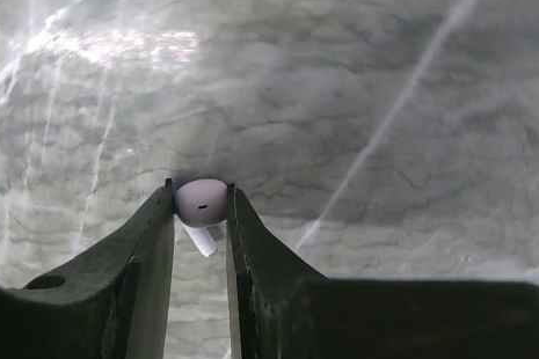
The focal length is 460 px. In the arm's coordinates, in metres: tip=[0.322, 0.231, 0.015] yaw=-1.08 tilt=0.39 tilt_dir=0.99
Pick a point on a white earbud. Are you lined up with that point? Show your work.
White earbud: at (202, 198)
Where the gripper would land: (203, 191)
Gap right in the picture ≈ 0.004 m
Gap up in the picture ≈ 0.012 m
Picture right, in the arm's axes = (cos(yaw), sin(yaw)) = (cos(-1.08), sin(-1.08)) = (0.471, -0.882)
Picture up, in the arm's axes = (-sin(yaw), cos(yaw)) = (0.882, 0.471)
Move = gap right × picture right + gap up × picture up = 0.004 × (0.471, -0.882) + 0.012 × (0.882, 0.471) = (0.012, 0.002) m
New position = tip + move = (0.322, 0.231) + (0.012, 0.002) = (0.334, 0.233) m
Length of the move = √(0.012² + 0.002²) = 0.012 m
Lined up (within 0.02 m)? 0.012 < 0.02, so yes
